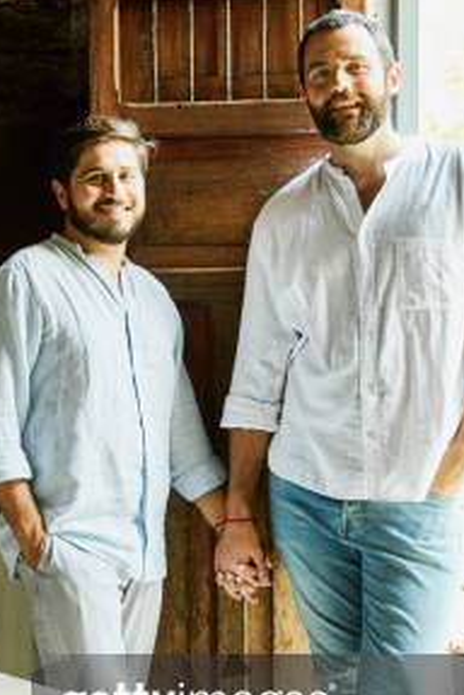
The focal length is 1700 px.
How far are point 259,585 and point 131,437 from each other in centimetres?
48

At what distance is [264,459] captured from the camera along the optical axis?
390cm

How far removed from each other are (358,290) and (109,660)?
0.95m

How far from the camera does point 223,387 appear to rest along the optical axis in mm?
4001

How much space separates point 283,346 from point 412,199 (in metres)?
0.44

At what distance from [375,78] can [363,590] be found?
1087 millimetres

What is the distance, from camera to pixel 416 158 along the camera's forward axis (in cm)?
367

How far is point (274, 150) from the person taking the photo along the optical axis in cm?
396

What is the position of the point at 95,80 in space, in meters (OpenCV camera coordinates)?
(-0.31, -0.61, 3.94)

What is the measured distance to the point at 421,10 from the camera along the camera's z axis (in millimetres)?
4186

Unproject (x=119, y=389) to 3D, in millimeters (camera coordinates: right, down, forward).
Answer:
(-244, 92, 3688)

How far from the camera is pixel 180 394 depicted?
390 centimetres

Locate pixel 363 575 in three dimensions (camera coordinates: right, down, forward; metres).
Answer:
(0.28, 0.49, 3.64)

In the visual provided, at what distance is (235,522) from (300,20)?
1.15 metres

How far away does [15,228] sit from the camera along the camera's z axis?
4249 mm

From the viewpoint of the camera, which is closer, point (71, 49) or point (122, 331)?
point (122, 331)

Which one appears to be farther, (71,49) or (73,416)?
(71,49)

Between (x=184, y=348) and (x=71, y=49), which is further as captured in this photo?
(x=71, y=49)

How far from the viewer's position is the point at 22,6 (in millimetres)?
4756

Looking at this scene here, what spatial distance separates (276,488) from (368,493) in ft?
0.89

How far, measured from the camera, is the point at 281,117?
12.8 feet
